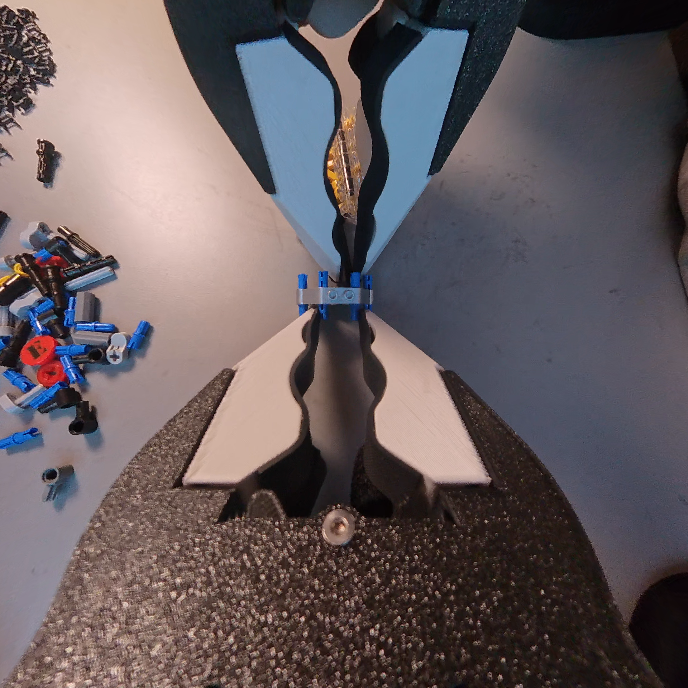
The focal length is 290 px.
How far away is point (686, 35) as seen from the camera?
245 millimetres

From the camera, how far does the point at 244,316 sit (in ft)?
0.531

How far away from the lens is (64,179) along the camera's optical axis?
17.0 cm

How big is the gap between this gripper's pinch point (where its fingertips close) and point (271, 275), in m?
0.052

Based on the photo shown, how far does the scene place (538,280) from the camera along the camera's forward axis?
0.182m

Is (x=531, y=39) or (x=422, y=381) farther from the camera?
(x=531, y=39)

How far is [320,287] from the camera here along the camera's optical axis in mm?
139

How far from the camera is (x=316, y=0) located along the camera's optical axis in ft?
0.283

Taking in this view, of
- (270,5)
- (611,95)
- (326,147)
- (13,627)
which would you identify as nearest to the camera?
(270,5)

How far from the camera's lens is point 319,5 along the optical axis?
8.8 centimetres

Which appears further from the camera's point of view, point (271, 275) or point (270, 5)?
point (271, 275)

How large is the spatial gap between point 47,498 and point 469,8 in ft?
0.775

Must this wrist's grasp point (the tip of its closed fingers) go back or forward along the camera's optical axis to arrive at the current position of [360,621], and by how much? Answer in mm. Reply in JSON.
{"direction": "back", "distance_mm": 111}

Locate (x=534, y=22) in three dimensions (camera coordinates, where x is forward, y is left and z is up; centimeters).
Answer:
(22.6, -14.9, 25.2)

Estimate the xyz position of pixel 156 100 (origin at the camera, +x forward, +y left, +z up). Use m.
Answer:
(0.188, 0.123, 0.159)

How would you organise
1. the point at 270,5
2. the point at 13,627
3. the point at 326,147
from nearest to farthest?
the point at 270,5
the point at 326,147
the point at 13,627

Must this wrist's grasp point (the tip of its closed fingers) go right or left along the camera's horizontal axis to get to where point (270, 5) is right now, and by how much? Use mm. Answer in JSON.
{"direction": "left", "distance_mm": 18}

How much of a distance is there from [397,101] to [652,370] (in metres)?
0.209

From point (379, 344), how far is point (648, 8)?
1.210ft

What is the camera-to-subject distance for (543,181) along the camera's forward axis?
0.200m

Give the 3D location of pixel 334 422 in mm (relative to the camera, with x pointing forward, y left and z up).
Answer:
(153, 5, -41)

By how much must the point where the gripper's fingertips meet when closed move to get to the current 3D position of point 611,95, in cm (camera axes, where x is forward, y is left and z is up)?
(7.0, -20.6, 17.8)

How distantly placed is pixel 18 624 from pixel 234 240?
201mm

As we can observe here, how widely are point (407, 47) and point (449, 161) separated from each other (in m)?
0.133

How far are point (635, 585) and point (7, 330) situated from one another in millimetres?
340

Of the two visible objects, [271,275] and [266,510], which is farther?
[271,275]

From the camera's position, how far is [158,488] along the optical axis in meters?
0.062
